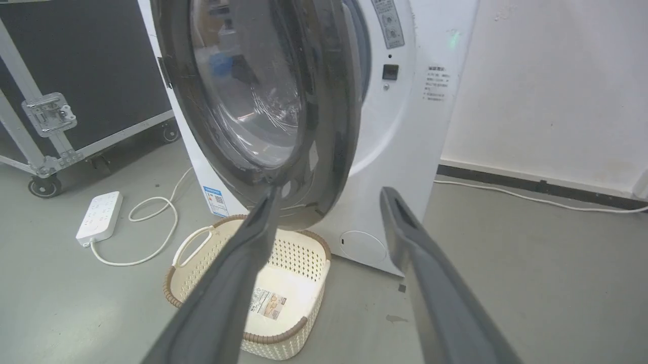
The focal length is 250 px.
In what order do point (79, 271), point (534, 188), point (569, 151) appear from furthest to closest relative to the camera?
point (534, 188), point (569, 151), point (79, 271)

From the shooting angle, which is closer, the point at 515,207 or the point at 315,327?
the point at 315,327

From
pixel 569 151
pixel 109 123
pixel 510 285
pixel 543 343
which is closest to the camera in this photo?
pixel 543 343

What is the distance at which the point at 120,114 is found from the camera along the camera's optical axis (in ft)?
3.353

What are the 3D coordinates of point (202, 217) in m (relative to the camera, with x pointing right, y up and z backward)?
(-0.403, -0.123, -0.829)

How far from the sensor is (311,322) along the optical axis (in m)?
0.469

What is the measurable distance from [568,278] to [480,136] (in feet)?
1.573

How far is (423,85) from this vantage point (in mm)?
349

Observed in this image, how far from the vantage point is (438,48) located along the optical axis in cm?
31.8

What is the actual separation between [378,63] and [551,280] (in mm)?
686

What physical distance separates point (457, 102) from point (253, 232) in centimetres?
92.5

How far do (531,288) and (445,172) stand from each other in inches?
18.89

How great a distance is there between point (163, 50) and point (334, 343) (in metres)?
0.681

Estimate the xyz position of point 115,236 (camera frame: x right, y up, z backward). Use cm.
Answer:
(-66.6, -17.7, -77.3)

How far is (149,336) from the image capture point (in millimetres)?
521

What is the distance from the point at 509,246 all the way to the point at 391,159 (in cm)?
53.2

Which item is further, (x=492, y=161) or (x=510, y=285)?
(x=492, y=161)

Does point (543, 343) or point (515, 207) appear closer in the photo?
point (543, 343)

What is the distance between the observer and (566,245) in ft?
2.214

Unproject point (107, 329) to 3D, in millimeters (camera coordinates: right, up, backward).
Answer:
(-487, -337, -533)

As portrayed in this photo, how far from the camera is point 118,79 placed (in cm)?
98.1

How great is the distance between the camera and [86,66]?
86.9 cm

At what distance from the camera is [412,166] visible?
423 millimetres
